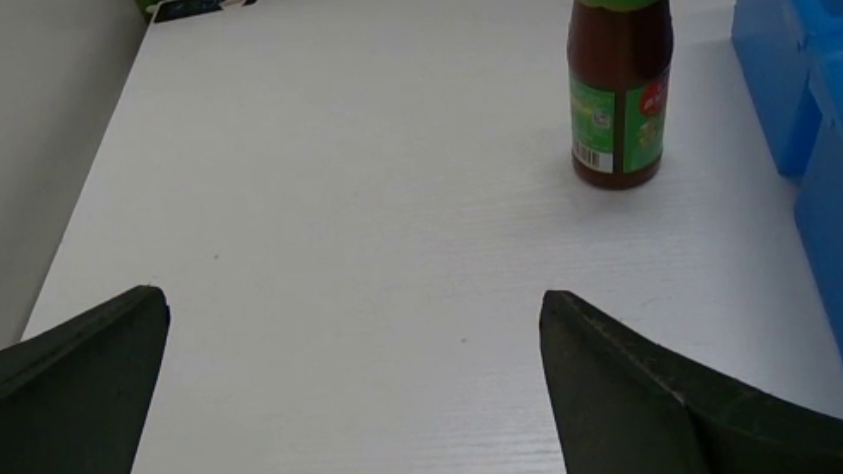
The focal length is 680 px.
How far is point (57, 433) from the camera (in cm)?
10.2
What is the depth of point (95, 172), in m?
0.55
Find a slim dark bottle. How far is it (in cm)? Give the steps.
Position in the image: (620, 28)
Edge pixels: (574, 12), (668, 12)
Apparent size = 668 - 574 = 94 px
Physical size ≈ 4.4 cm
Depth = focal length × physical size / apparent size = 680 × 4.4 / 94 = 31.8 cm
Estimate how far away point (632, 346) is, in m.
0.10
